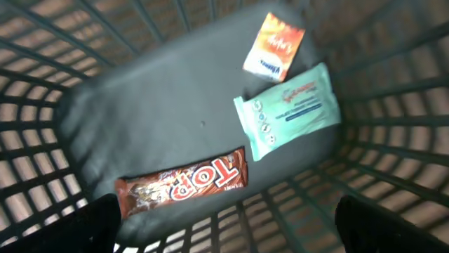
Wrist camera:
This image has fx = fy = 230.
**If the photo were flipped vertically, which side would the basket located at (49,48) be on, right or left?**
left

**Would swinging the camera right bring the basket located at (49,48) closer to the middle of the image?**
no

